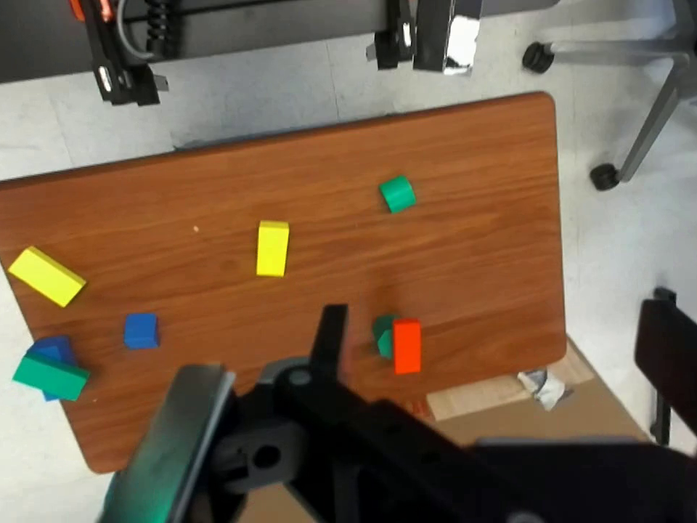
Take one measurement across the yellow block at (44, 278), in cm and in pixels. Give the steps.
Actual size: about 3.6 cm
Endpoints: (37, 291), (56, 261)
Apparent size = sqrt((56 - 37)^2 + (291 - 261)^2) = 36 px
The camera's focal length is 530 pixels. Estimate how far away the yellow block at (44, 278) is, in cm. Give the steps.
Distance = focal length * actual size / apparent size = 530 * 3.6 / 36 = 53.0 cm
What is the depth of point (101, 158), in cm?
117.6
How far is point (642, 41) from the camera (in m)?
1.24
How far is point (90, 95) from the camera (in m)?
1.13
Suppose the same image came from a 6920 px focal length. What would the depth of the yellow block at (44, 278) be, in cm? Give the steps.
Distance = focal length * actual size / apparent size = 6920 * 3.6 / 36 = 692.0 cm
